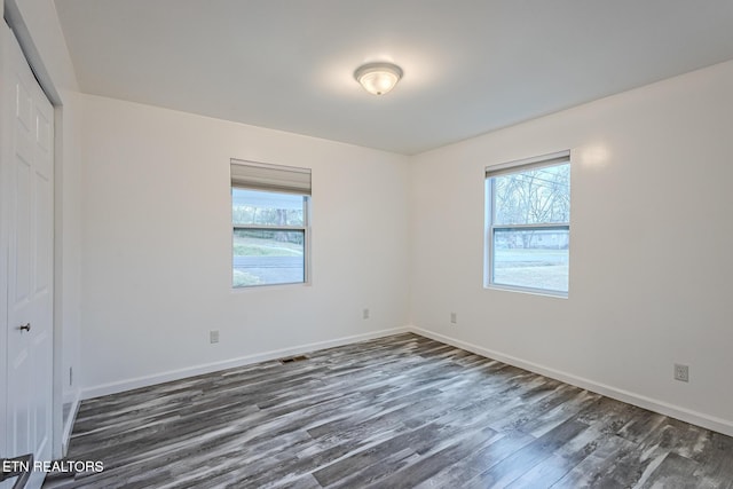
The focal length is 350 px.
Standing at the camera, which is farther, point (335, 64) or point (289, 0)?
point (335, 64)

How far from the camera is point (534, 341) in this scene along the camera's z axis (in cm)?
351

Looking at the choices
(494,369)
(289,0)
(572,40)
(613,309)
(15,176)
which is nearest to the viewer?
(15,176)

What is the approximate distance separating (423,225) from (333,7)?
3.21m

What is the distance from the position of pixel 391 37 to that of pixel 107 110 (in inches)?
97.8

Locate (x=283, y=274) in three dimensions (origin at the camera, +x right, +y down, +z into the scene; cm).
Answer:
(-95, 34, 403)

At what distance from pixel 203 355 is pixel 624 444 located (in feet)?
11.3

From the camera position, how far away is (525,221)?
3.67 m

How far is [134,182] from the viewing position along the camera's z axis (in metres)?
3.09

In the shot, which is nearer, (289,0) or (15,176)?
(15,176)

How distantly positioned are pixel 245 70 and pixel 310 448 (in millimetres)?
2592

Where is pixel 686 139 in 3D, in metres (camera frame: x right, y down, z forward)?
(2.30, -0.76, 2.53)

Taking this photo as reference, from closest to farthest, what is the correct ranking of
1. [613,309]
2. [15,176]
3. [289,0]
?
[15,176]
[289,0]
[613,309]

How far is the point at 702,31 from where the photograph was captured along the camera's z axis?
2.02 m

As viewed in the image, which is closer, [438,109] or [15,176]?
[15,176]

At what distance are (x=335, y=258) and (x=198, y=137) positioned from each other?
1939 millimetres

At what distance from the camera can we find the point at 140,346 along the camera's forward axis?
311 cm

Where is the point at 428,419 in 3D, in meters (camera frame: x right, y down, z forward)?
(0.45, 1.28, 2.56)

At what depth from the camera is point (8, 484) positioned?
50.3 inches

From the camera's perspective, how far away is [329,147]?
422 centimetres

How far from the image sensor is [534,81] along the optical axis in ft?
8.75

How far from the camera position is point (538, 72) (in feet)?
8.29

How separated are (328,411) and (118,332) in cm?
193
